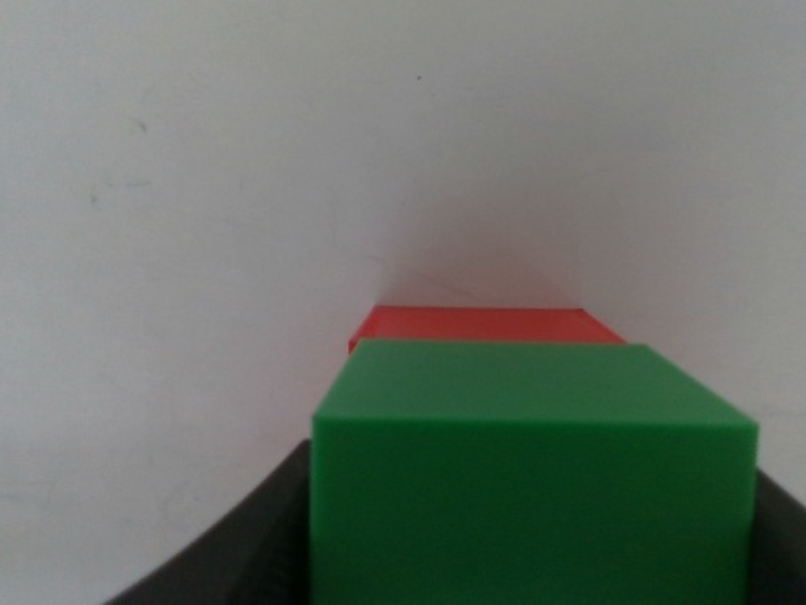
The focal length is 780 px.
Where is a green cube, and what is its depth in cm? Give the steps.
Pixel: (536, 484)
Endpoints: (312, 472), (754, 472)
Span in the image = 754 - 312 = 442 px
True span ≈ 5.5 cm
Distance = focal length · true span / span in the image = 780 · 5.5 / 442 = 9.7 cm
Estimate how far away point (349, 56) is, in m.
0.172
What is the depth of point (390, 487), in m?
0.096
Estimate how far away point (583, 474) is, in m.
0.096
